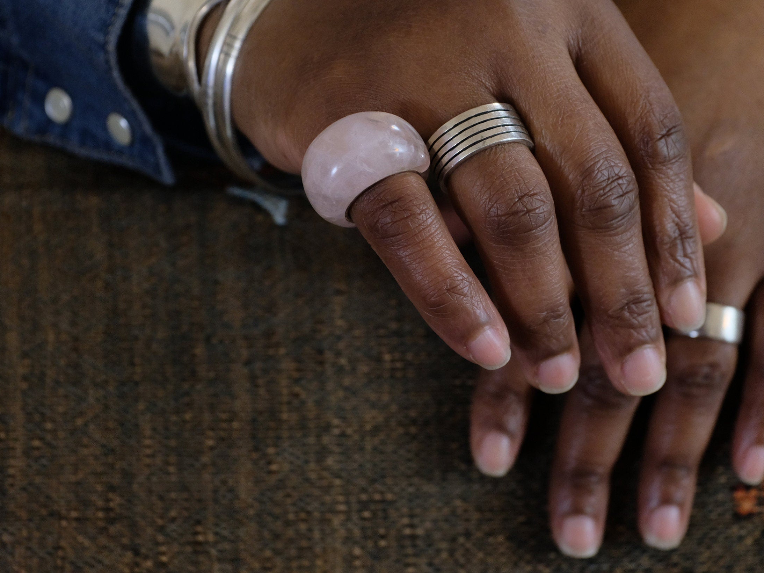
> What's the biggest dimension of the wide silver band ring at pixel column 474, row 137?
2.0 centimeters
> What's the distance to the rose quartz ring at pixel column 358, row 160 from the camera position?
21.4 centimeters
